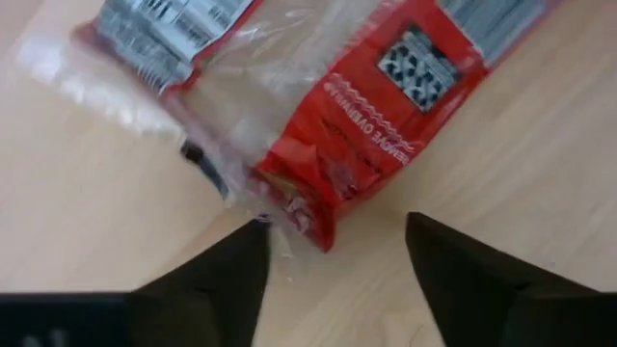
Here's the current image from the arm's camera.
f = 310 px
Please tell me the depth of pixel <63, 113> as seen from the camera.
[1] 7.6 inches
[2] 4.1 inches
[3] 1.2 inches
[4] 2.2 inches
2
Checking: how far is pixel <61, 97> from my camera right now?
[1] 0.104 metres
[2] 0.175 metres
1
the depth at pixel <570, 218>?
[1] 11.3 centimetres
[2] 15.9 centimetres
1
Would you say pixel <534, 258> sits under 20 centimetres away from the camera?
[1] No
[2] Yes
2
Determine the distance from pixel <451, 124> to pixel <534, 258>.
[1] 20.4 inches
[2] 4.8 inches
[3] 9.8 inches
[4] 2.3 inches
4
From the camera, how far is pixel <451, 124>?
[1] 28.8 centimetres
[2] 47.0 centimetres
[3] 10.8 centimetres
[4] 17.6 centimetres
3
